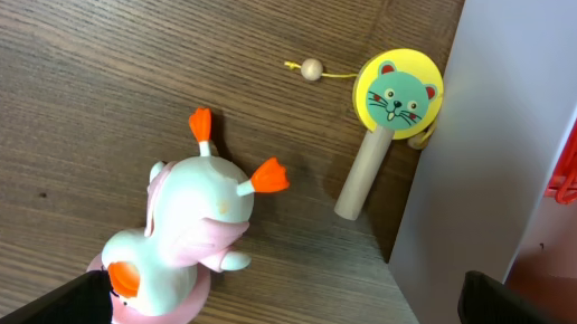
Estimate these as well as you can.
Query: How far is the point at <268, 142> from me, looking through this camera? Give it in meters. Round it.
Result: 0.21 meters
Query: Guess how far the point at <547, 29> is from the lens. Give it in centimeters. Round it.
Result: 13 centimeters
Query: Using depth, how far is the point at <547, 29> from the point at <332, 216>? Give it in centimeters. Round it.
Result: 15 centimeters
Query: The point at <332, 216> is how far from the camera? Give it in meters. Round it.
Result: 0.23 meters
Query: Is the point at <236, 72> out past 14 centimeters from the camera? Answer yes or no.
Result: Yes
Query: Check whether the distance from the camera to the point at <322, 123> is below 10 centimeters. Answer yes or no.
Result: No
